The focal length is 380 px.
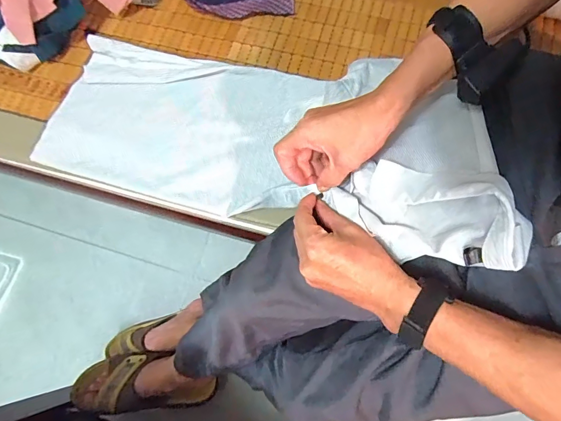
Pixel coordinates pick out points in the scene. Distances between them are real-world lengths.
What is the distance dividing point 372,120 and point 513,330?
8.86 inches

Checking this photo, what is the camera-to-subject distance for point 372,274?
0.344 metres

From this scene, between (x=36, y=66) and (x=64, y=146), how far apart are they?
0.156 meters

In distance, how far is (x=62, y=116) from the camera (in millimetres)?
599

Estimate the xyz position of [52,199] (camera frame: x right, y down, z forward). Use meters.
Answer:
(-0.553, -0.030, 1.015)

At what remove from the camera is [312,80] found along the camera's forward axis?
1.733 ft

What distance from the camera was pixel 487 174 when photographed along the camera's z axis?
1.036ft

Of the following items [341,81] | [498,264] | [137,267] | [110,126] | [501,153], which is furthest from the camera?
[137,267]

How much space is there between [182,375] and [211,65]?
54.4 centimetres

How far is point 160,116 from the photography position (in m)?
0.580

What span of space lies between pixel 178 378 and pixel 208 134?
45.8 cm

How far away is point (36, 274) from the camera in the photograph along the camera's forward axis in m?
1.030

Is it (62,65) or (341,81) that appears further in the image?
(62,65)

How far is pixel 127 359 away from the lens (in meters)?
0.801

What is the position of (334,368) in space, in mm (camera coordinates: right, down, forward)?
(70, 197, 470)

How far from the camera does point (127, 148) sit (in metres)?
0.572

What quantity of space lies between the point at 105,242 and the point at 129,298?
14.9 cm

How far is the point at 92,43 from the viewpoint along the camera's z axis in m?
0.596

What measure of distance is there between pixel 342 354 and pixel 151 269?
0.634m

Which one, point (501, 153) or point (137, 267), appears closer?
point (501, 153)

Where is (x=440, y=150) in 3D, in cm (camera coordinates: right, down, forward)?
(16.7, -6.2, 37.1)

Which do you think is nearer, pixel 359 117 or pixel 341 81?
pixel 359 117

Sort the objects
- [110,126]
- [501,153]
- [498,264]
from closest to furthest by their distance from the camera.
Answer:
[498,264]
[501,153]
[110,126]
